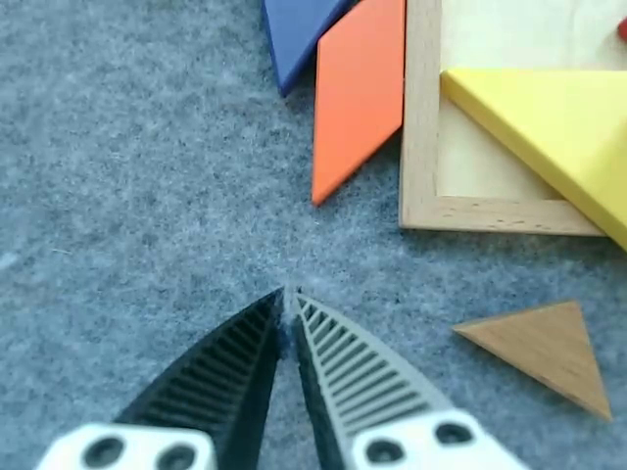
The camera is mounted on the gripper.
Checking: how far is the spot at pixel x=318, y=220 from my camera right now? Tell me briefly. Maybe 13.2 centimeters.
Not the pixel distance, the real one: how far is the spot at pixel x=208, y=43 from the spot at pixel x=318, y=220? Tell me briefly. Just about 6.5 centimeters.
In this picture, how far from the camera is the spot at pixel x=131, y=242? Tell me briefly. Estimated at 13.4 centimeters.
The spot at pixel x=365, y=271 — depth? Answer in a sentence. It's roughly 13.0 centimeters from the lens.
